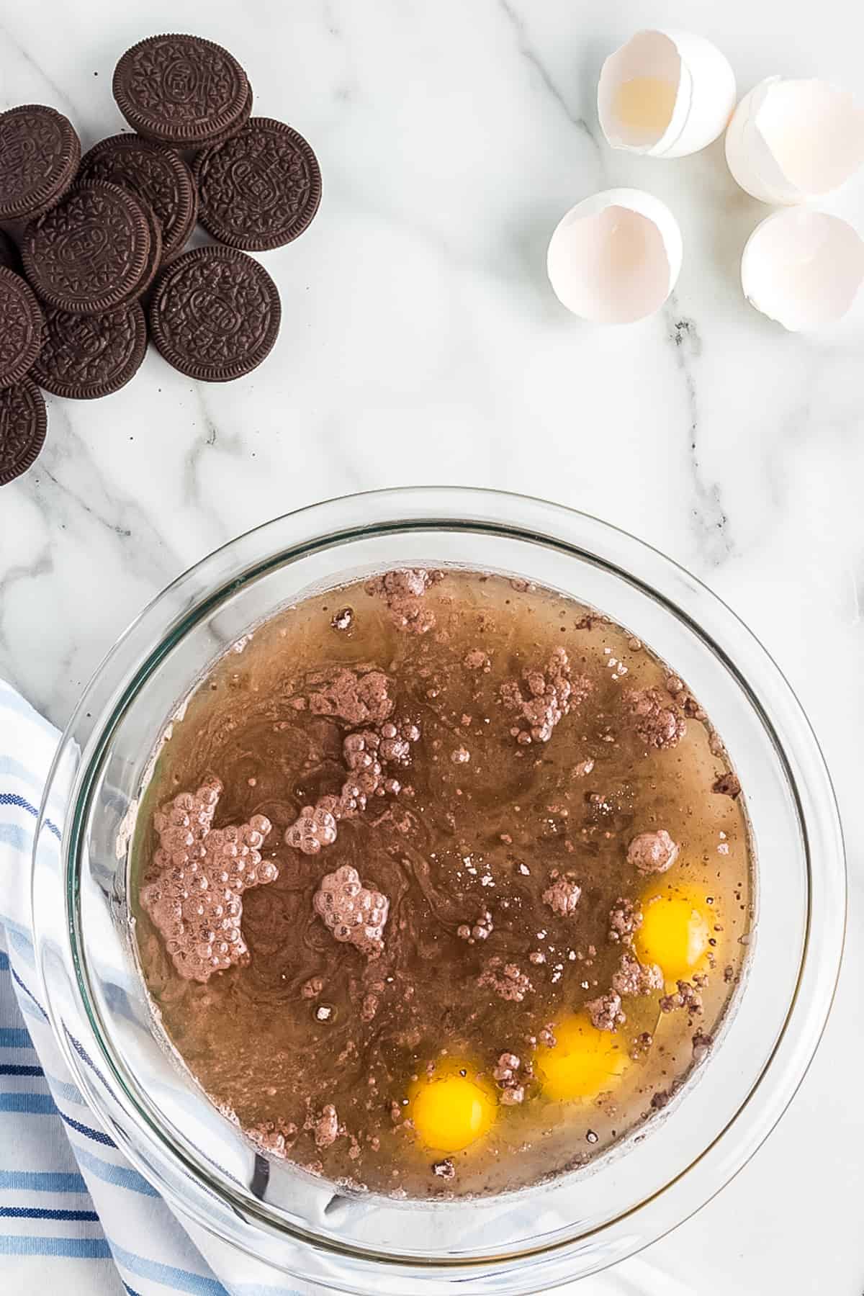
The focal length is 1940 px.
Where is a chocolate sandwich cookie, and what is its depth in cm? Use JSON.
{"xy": [180, 90], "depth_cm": 65.5}
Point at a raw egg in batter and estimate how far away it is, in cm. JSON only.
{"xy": [579, 1060], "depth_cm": 65.3}
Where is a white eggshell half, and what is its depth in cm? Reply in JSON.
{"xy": [615, 257], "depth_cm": 66.7}
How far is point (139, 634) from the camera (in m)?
0.653
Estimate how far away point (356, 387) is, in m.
0.674
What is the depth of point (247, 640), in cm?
66.3
